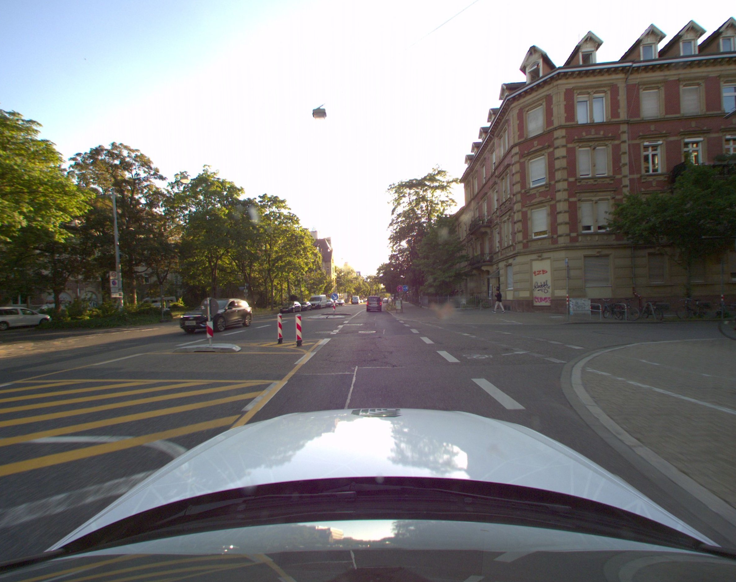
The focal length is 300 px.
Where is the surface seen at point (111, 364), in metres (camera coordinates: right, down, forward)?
(-6.27, 1.79, 7.39)

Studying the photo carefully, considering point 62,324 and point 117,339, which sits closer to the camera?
point 117,339

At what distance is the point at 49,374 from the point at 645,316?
2520 cm

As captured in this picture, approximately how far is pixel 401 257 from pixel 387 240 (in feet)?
19.8

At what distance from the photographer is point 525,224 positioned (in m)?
21.4

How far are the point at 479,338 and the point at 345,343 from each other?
4.69 meters

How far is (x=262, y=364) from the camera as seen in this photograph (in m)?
7.03

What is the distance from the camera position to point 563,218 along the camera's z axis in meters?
19.5

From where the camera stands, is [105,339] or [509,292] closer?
[105,339]

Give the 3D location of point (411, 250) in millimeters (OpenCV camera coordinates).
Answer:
(5883, -5290, 40333)

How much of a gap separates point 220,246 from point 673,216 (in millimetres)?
30659

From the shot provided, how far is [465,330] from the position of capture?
1329 cm

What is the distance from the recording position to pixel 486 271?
3023cm

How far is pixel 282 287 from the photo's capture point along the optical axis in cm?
5269

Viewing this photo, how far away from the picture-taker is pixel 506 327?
13967 mm

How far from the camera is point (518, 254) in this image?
70.9 ft

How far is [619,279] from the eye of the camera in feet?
62.4

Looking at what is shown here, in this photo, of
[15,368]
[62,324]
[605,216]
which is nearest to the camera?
[15,368]

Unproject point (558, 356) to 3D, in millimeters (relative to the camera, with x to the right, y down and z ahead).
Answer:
(4672, 1577, 7273)

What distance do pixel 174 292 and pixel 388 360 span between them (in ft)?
195

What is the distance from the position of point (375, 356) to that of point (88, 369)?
666 cm

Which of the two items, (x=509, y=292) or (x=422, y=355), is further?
(x=509, y=292)

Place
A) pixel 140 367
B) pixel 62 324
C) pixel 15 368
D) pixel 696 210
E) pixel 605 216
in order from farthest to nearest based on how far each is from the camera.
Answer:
1. pixel 62 324
2. pixel 605 216
3. pixel 696 210
4. pixel 15 368
5. pixel 140 367
